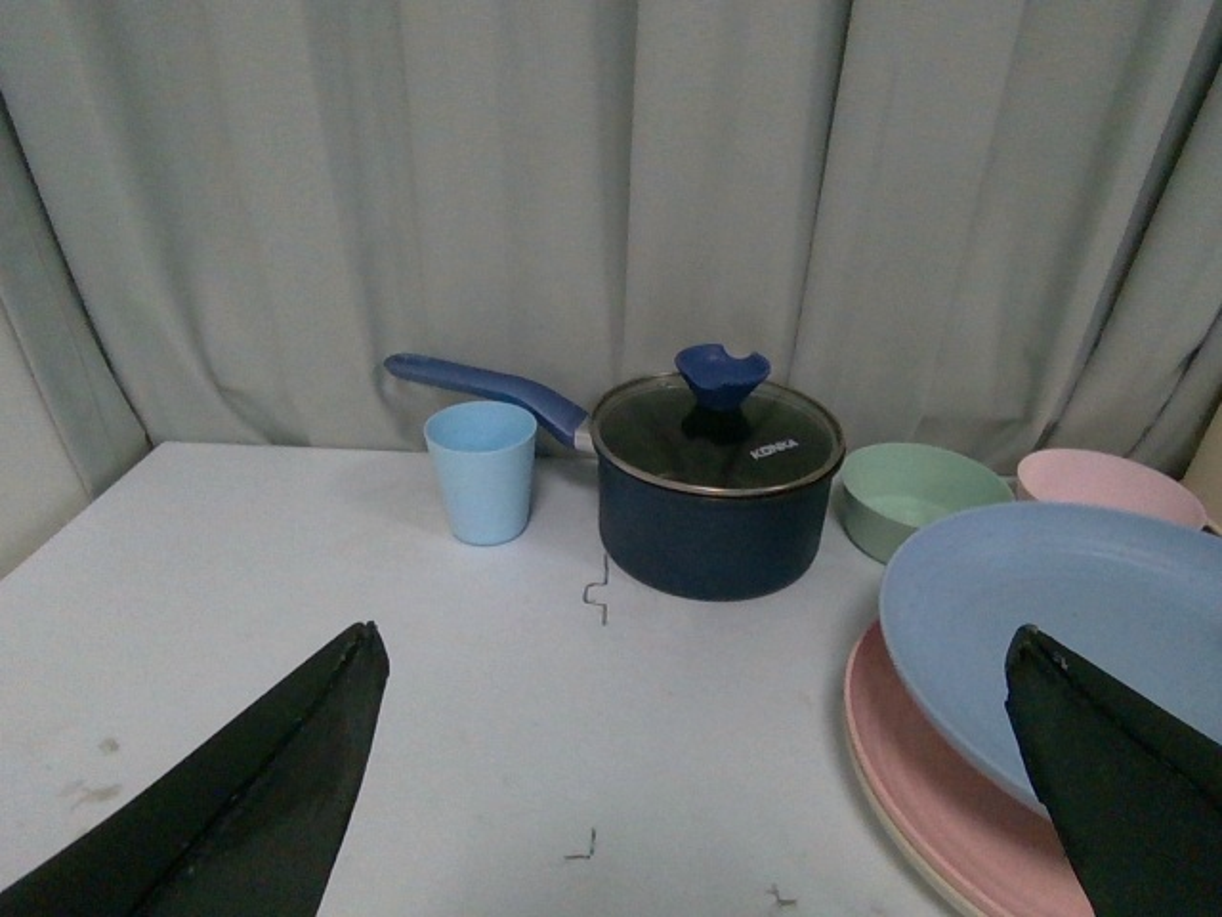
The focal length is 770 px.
If this photo were rotated 180 degrees, would the saucepan near x=680, y=520 end up to the right or left of the blue cup near x=468, y=467?

Left

In an unmirrored copy of the camera image, which side of the blue cup near x=468, y=467 would the saucepan near x=680, y=520 appear on: right or left?

Right

